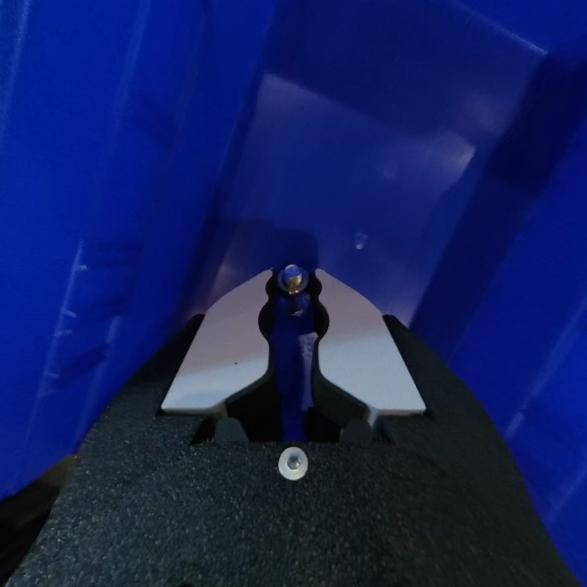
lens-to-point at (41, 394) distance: 8 centimetres.
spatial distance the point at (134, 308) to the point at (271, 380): 8 centimetres.
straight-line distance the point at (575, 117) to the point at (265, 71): 18 centimetres.
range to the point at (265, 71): 14 centimetres.
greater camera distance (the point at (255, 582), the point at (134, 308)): The point at (134, 308).
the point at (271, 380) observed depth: 7 centimetres.
